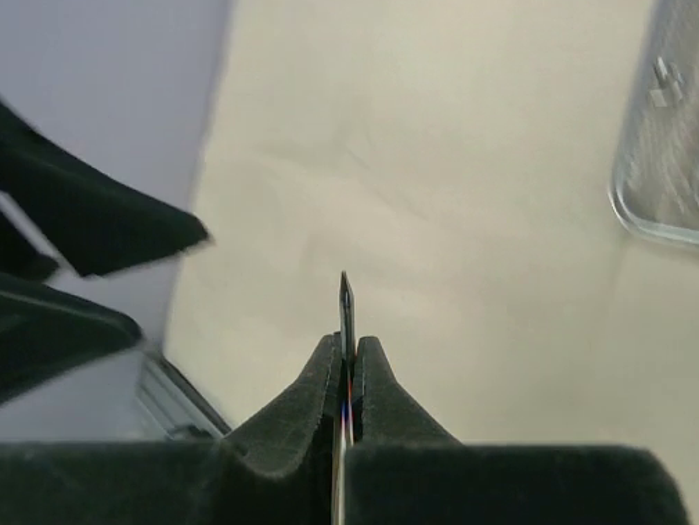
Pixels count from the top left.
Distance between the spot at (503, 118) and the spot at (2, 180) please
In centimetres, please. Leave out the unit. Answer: 31.1
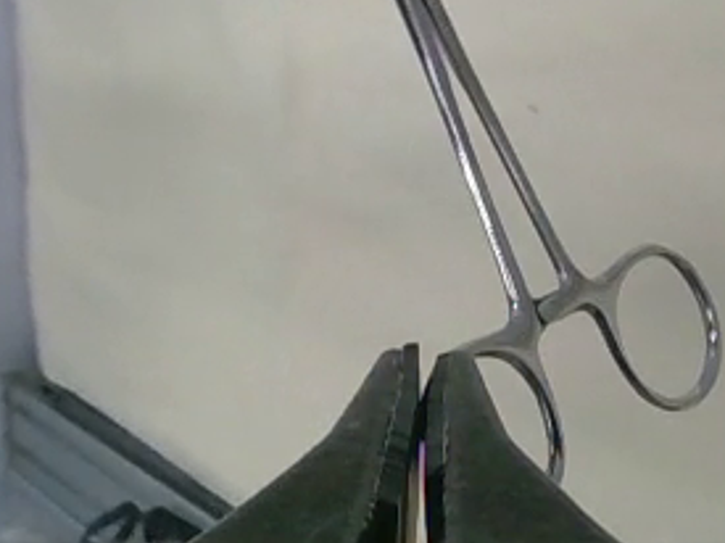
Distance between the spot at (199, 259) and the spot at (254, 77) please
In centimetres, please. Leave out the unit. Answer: 10.2
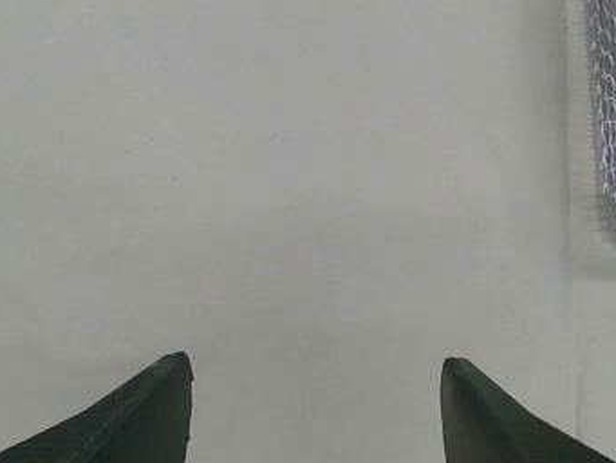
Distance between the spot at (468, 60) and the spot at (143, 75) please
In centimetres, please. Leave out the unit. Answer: 12.8
